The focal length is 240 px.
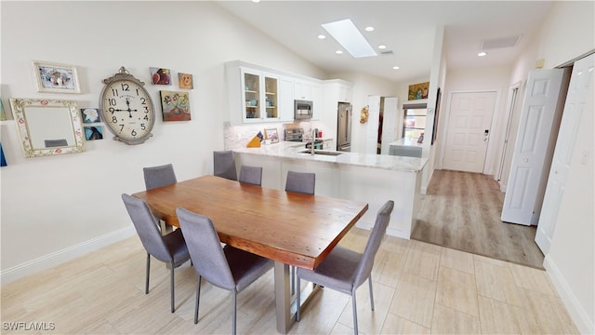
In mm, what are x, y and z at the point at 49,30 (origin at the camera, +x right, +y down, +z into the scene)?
(-2193, -1214, 2143)

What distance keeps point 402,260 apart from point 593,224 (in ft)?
4.43

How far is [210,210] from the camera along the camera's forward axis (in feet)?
6.02

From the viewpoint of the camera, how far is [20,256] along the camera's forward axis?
218 cm

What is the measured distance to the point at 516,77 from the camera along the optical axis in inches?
182

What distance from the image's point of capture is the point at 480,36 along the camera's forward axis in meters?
3.75

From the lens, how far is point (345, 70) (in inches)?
251

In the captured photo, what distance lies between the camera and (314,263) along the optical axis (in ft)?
3.99

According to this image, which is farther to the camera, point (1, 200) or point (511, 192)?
point (511, 192)

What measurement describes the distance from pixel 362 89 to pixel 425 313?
5694mm

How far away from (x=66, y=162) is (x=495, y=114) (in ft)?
25.1

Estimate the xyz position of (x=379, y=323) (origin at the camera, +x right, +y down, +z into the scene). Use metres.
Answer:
(0.58, 1.09, 1.70)

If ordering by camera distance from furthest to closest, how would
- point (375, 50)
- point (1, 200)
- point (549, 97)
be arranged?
point (375, 50) > point (549, 97) > point (1, 200)

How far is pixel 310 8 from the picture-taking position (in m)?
3.27

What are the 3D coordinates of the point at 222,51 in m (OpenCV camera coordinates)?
(-1.14, -1.76, 3.67)

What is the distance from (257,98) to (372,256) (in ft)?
10.6

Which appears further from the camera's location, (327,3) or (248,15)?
(248,15)

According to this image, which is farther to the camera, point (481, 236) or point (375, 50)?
point (375, 50)

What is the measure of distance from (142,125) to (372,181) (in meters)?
2.82

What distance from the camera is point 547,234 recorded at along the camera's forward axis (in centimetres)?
247

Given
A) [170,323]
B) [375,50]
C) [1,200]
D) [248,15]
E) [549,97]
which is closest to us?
[170,323]

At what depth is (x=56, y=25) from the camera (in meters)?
2.17

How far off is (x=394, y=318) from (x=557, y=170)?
2258 mm
